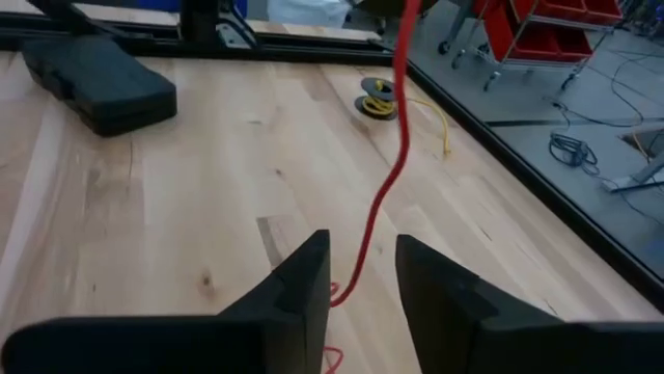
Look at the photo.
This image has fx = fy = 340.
In this photo, the way the black case located at (x=99, y=70) must go, left or right, to reach the yellow-corded spool is right.
The vertical direction in the image that takes the gripper toward the black case located at (x=99, y=70) is up.
